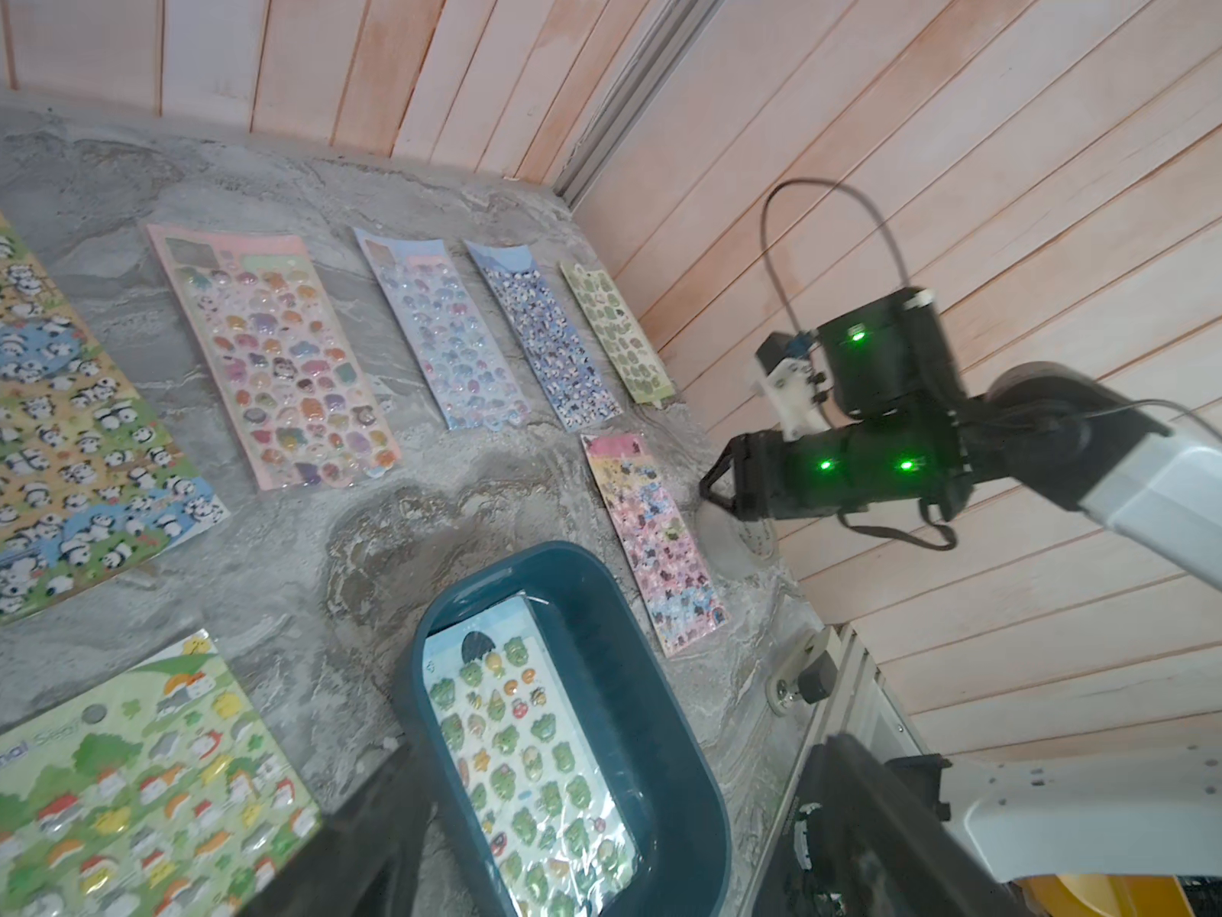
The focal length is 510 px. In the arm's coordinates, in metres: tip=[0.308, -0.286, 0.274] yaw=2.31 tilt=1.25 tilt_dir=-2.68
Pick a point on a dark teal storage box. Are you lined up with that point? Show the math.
Dark teal storage box: at (644, 675)
Going straight down, the gripper lands at: (299, 857)
Offset right in the image: about 0.182 m
Offset up in the image: about 0.106 m
Image right, in the arm's axes = (cos(yaw), sin(yaw)) = (cos(2.31), sin(2.31)) = (-0.674, 0.739)
Image up, in the arm's axes = (-sin(yaw), cos(yaw)) = (-0.739, -0.674)
Move = offset right * image right + offset up * image up = 0.182 * (-0.674, 0.739) + 0.106 * (-0.739, -0.674) = (-0.201, 0.063) m
Goal = tip + move = (0.308, -0.286) + (-0.201, 0.063) = (0.107, -0.223) m
Length of the move = sqrt((-0.201)^2 + 0.063^2) = 0.211 m
Lined up (within 0.02 m)? 0.211 >= 0.02, so no
